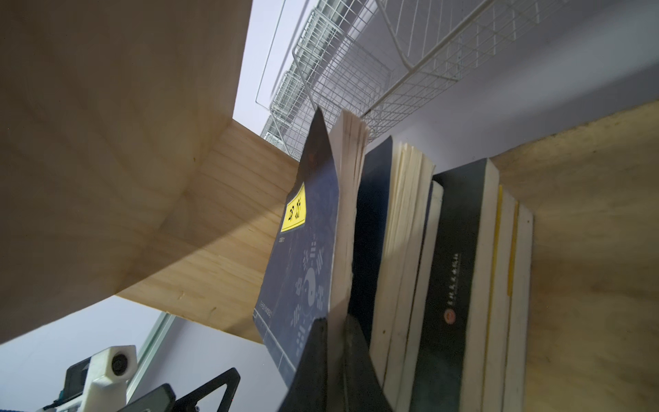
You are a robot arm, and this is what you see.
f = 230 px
Between point column 259, row 281 and point column 103, row 158, the greater distance from the camera belongs to point column 259, row 281.
The 3D distance between point column 585, row 369 and point column 259, row 281 comes to 25 centimetres.
Judging by eye, point column 542, row 158 is 15 centimetres from the camera.
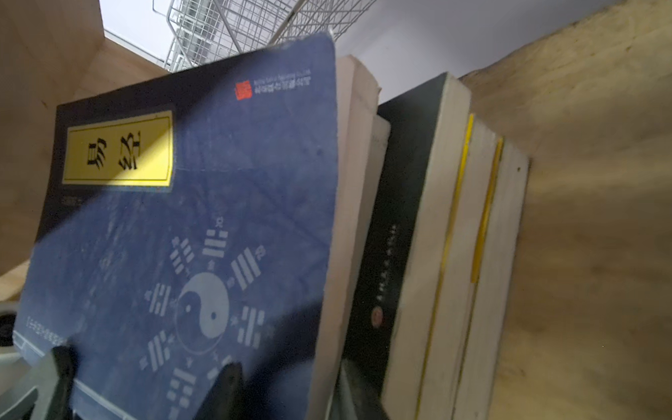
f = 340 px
Between point column 5, row 233 and point column 516, row 418, the greater distance from the camera belongs to point column 5, row 233.
The 3D distance between point column 520, row 243 and point column 269, row 416 comes to 10 centimetres.
Judging by eye, point column 46, row 235 is 15 centimetres from the camera.
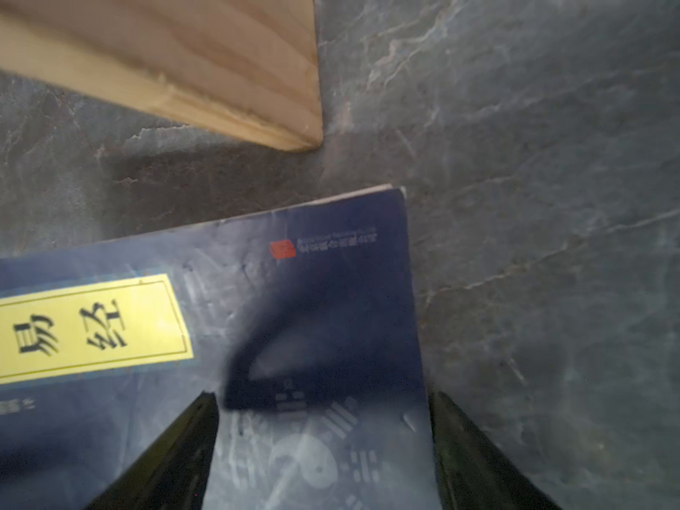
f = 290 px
Between point column 65, row 199 and point column 551, row 416, the greater distance from the camera belongs to point column 65, row 199.
The 3D distance between point column 532, row 139 and point column 551, row 416 comes to 7 centimetres.
Judging by eye, point column 532, row 139 is 8 centimetres from the camera.
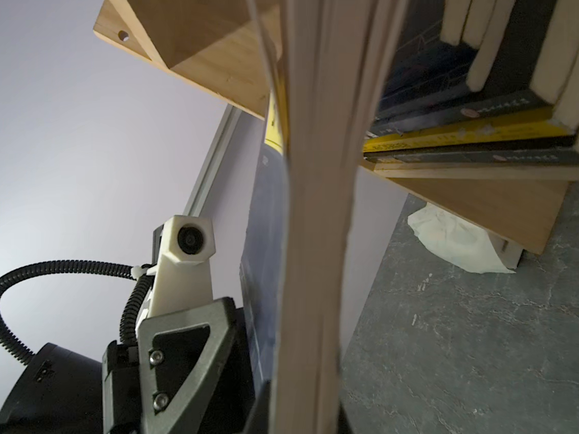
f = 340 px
Between point column 194, row 121 and point column 534, row 369, the greater distance from the camera belongs to point column 194, row 121.
The 3D distance between point column 512, row 12 and point column 496, row 335 comes to 35 centimetres.
Judging by eye, point column 99, row 26 is 28 centimetres from the camera.
